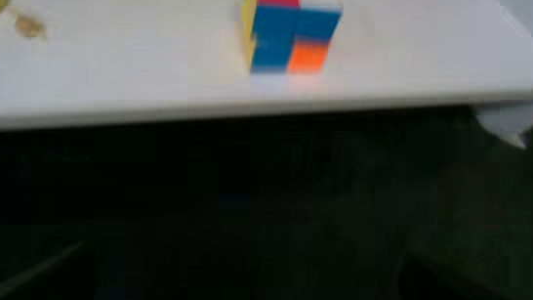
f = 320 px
For alignment with the coloured cube near (290, 23), the direction of travel is right.
The coloured cube near (290, 23) lies at roughly 19.9 centimetres from the camera.
To point right at the coloured cube near (290, 23), the image-frame shift for the gripper is up.
